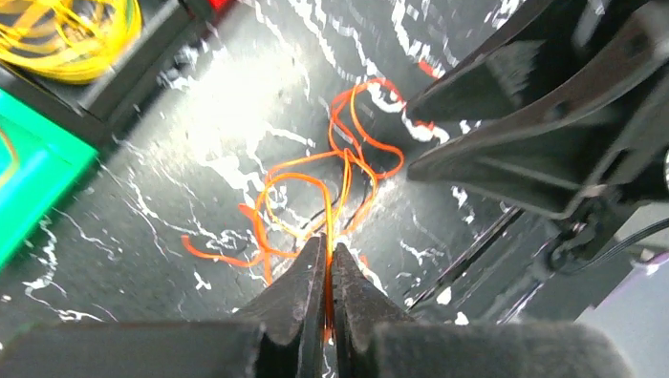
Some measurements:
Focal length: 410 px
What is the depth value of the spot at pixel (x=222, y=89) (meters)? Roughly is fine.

0.31 meters

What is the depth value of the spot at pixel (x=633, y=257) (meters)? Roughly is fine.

0.41 meters

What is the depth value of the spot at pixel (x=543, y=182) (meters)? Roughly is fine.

0.21 meters

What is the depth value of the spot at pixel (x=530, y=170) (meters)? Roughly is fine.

0.19 meters

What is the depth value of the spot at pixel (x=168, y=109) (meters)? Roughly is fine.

0.30 meters

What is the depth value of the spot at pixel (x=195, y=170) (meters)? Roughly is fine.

0.30 meters

